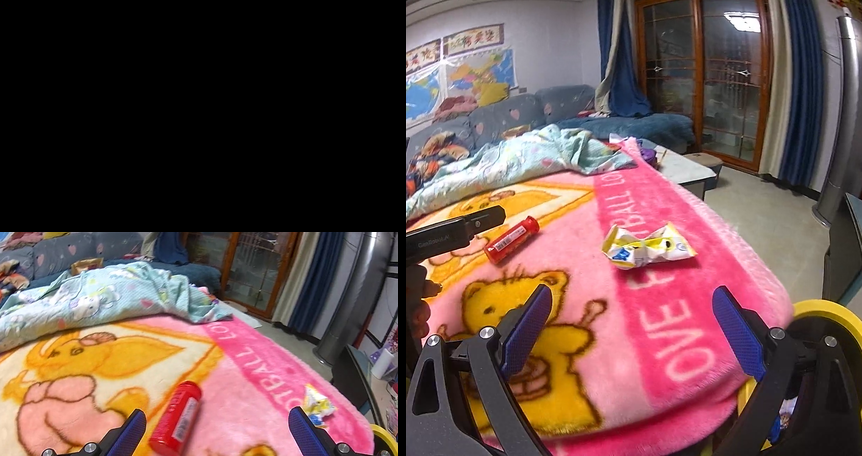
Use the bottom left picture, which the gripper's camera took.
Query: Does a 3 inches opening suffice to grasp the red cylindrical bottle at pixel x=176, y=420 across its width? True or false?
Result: true
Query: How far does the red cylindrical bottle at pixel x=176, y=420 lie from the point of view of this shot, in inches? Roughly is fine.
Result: about 7 inches
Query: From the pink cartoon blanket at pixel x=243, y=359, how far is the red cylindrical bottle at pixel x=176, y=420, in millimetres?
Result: about 208 millimetres
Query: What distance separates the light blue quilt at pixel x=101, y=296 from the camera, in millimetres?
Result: about 324 millimetres
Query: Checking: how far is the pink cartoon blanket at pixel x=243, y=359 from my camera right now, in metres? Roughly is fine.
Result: about 0.34 metres
